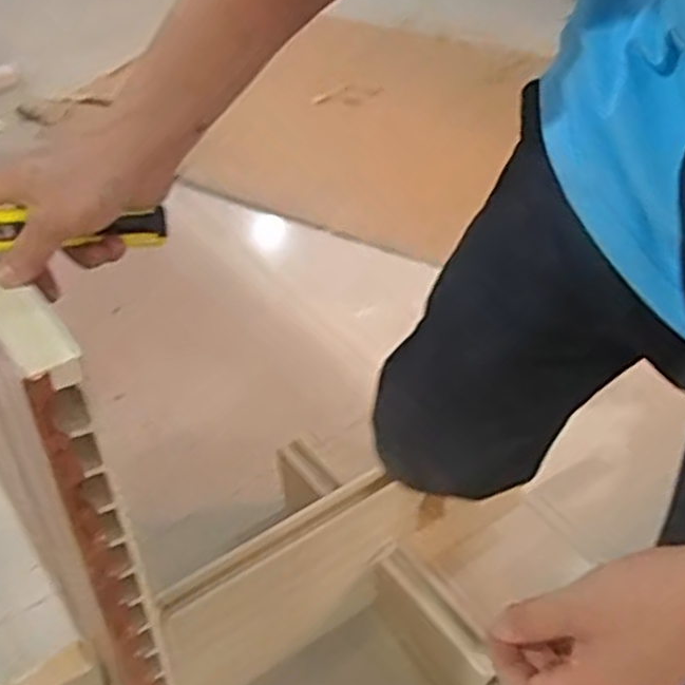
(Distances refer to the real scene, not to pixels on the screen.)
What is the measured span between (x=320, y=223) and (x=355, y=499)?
3.836ft

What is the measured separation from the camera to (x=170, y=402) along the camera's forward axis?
160.6 centimetres

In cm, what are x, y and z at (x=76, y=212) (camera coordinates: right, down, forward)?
(-16.0, -7.7, 49.4)

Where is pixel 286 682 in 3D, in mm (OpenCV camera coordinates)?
(-80, 487, 1143)

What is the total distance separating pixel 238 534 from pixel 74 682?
487 millimetres

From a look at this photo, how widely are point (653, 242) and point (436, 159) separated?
1794mm

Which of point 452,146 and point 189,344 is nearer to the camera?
point 189,344

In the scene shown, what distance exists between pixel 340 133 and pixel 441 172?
0.954ft

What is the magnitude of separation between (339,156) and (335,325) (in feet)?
2.024

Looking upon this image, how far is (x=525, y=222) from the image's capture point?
2.003 ft

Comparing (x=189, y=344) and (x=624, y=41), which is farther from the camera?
(x=189, y=344)

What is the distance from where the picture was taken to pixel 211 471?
4.834 feet

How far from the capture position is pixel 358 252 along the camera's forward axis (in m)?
1.954

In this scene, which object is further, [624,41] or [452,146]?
[452,146]

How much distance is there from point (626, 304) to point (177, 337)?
50.96 inches

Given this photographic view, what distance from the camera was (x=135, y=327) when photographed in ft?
5.749

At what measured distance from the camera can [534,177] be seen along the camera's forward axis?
597 millimetres

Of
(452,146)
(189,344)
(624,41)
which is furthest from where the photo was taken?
(452,146)

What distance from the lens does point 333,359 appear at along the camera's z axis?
5.550 feet

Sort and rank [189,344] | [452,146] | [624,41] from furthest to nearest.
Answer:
[452,146], [189,344], [624,41]

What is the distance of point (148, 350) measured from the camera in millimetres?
1727

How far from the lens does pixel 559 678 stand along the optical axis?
1.421ft

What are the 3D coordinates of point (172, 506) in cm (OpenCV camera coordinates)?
(-29.6, 28.5, 140.2)
